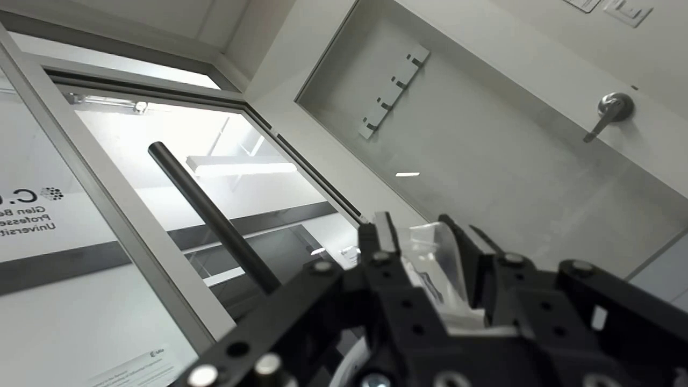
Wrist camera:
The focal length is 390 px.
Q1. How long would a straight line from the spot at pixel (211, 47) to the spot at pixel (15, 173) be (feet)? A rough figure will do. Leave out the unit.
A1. 4

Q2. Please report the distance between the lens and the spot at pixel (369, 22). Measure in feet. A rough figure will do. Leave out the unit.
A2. 6

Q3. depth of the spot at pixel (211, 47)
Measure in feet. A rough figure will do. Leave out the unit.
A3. 7

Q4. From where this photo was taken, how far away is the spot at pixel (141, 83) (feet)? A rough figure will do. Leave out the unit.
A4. 5

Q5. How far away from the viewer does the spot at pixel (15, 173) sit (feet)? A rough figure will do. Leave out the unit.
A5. 3

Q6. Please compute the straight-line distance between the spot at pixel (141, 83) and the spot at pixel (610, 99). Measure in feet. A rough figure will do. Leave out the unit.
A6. 6

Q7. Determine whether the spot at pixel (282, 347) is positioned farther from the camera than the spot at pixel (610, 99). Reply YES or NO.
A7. NO

